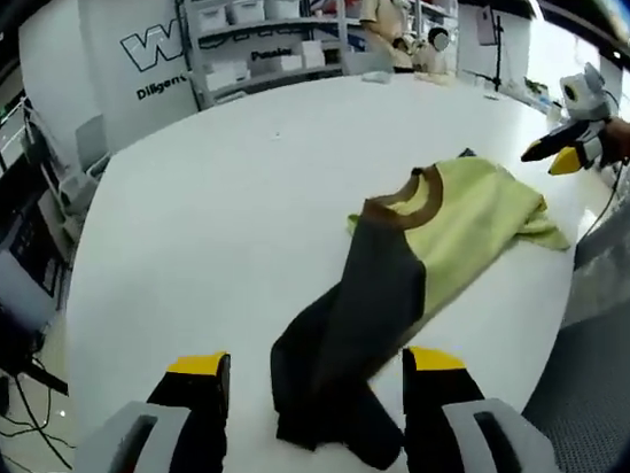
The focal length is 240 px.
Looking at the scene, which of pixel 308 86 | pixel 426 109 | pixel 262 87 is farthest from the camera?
pixel 262 87

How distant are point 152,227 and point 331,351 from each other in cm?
31.5

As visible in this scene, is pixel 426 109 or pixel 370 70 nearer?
pixel 426 109

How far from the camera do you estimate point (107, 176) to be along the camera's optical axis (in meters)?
0.529

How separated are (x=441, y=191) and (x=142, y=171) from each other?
0.623 m

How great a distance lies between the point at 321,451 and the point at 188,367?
0.117 meters

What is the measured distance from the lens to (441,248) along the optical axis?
7.87 inches

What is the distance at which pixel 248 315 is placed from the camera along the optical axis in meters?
0.203

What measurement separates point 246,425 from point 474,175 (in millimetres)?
349

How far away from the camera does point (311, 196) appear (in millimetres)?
317

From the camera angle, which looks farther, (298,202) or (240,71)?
(240,71)

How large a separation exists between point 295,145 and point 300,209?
0.201 m

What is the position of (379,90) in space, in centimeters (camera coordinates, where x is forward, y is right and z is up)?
(82.6, 25.7, 58.7)

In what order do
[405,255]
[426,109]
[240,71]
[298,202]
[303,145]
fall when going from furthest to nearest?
[240,71] → [426,109] → [303,145] → [298,202] → [405,255]

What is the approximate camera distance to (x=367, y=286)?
17.7cm

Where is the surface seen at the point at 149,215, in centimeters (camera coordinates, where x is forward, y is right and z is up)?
(33.3, -27.1, 3.7)

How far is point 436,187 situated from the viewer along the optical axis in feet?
0.853

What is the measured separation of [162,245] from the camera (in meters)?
0.278

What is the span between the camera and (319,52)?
6.590 feet

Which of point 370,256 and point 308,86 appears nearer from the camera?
point 370,256

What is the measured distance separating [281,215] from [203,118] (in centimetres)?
68.8

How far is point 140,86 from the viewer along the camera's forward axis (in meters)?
1.565

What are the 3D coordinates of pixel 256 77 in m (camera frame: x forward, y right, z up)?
(1.786, -0.511, 1.415)
